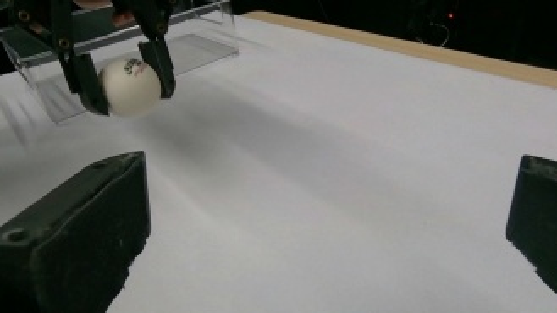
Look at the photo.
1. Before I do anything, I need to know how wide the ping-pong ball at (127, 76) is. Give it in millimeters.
Around 33 millimeters.
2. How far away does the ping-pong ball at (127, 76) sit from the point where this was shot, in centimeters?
Around 23.0 centimeters.
